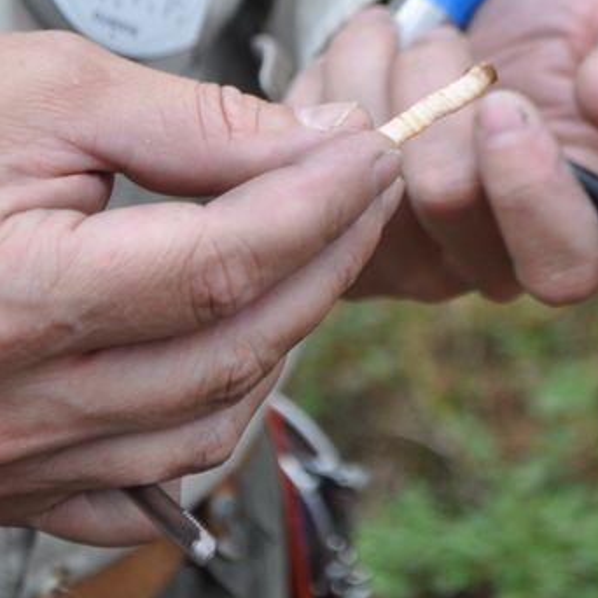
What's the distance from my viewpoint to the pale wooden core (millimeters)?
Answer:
469 millimeters
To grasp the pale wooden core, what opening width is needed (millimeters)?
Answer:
6 millimeters
